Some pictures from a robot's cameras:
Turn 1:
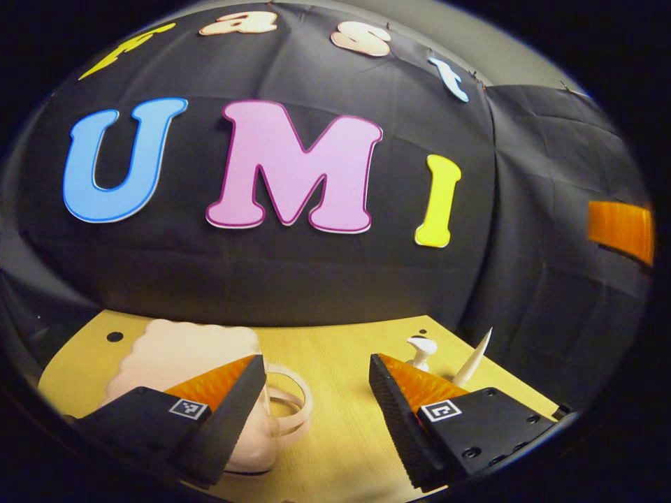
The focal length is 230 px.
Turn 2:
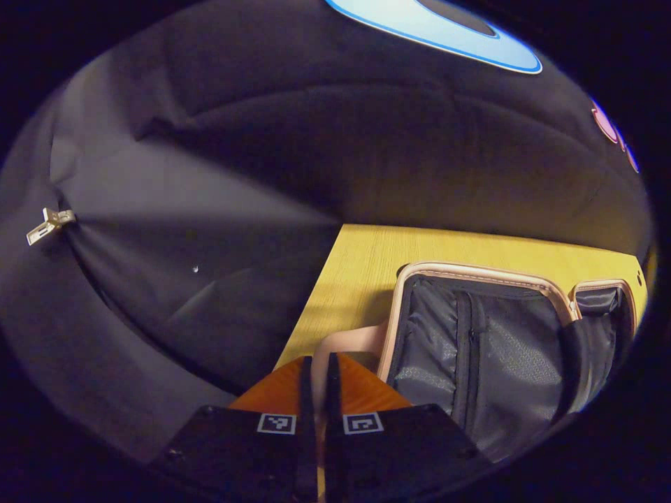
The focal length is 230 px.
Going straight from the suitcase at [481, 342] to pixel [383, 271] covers 0.194 meters.
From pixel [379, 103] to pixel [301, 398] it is 0.300 meters.
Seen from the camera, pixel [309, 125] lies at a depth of 0.242 meters.
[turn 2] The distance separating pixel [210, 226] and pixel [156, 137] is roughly 0.225 meters.
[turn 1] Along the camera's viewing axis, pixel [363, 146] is 0.479 meters out.
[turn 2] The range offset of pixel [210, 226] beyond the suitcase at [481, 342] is 0.220 meters.
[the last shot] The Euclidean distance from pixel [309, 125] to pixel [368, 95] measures 0.086 meters.
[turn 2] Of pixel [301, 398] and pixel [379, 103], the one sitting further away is pixel [379, 103].
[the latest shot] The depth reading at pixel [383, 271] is 0.326 meters.
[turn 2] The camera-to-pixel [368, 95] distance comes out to 0.197 meters.
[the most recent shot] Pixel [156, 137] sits 0.243 meters from the camera.
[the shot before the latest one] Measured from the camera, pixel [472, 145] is 0.610 meters away.
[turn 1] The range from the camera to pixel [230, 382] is 0.094 meters.
